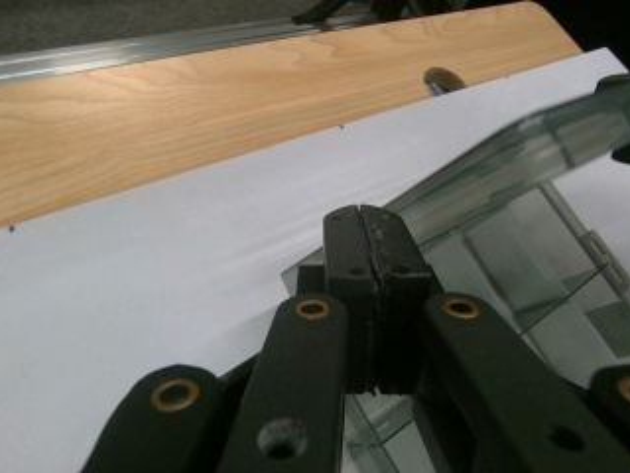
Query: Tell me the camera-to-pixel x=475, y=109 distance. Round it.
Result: Depth: 35 cm.
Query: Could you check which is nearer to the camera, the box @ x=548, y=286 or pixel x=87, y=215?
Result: Pixel x=87, y=215 is closer to the camera.
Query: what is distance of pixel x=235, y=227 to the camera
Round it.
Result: The camera is 24 cm from pixel x=235, y=227.
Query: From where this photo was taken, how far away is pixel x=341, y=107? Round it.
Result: The camera is 33 cm from pixel x=341, y=107.
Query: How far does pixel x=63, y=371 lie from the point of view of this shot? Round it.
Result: The depth is 18 cm.
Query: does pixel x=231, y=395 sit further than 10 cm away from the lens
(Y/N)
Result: N.
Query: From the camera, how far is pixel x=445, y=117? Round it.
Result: 34 cm from the camera.
